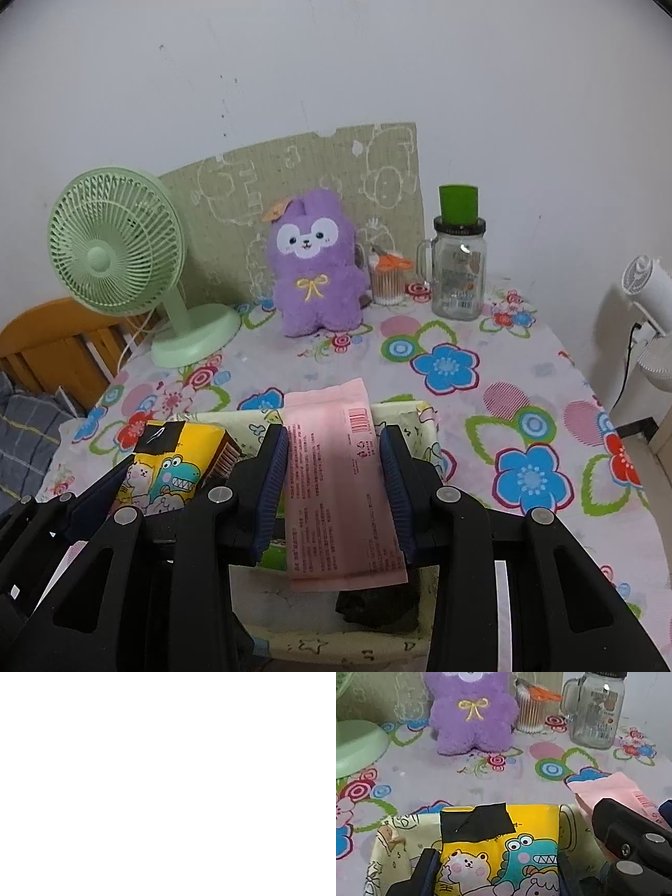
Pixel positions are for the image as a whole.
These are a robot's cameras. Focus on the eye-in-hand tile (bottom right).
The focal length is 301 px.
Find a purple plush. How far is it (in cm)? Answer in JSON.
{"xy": [470, 697], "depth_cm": 42.7}
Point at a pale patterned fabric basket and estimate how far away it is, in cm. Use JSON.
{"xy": [381, 862], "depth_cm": 17.9}
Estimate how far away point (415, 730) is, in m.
0.53
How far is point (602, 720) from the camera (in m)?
0.45
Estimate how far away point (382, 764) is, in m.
0.44
